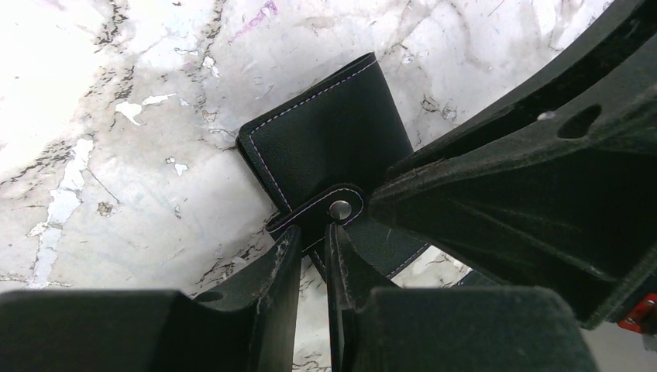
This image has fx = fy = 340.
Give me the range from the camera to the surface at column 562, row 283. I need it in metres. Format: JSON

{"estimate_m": 0.103}

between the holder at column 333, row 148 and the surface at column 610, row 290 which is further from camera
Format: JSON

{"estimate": "holder at column 333, row 148"}

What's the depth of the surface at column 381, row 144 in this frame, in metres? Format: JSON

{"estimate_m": 0.162}

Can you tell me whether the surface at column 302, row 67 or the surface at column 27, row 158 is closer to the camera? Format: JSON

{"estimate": "surface at column 27, row 158"}

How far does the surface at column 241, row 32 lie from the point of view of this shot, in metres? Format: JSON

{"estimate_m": 0.138}

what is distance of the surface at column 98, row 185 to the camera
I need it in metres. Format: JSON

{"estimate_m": 0.124}

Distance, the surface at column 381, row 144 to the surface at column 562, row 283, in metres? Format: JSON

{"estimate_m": 0.091}

